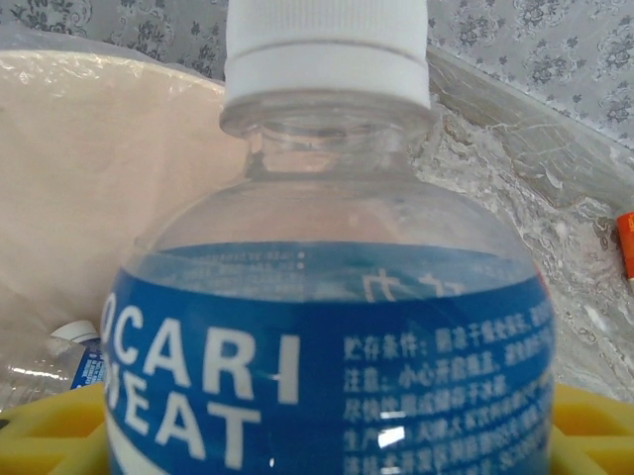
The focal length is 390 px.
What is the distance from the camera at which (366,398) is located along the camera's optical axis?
47 mm

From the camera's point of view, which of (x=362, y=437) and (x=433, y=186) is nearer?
(x=362, y=437)

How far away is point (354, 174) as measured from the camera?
0.08 m

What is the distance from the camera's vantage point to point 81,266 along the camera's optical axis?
21.8 centimetres

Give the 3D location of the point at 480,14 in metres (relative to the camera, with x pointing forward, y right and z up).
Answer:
(0.517, 0.214, 0.301)

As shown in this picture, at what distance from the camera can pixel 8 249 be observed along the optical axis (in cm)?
19.6

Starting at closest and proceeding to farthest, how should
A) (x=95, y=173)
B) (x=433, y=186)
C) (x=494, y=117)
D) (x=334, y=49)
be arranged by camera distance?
(x=334, y=49) < (x=95, y=173) < (x=433, y=186) < (x=494, y=117)

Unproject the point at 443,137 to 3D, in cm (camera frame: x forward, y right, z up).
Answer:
(51.1, 16.0, 13.3)

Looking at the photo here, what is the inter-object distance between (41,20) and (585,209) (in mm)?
580

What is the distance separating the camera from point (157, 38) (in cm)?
30.9

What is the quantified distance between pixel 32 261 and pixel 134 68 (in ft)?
0.43

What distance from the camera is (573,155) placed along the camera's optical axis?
52.5cm

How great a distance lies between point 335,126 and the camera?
0.251 feet

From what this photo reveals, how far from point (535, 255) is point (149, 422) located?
49.8 centimetres

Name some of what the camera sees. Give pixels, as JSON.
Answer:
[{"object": "clear plastic bottle", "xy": [327, 297]}]

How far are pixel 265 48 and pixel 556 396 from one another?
0.281 feet

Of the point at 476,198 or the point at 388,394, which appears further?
the point at 476,198

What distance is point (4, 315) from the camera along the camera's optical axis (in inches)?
8.67
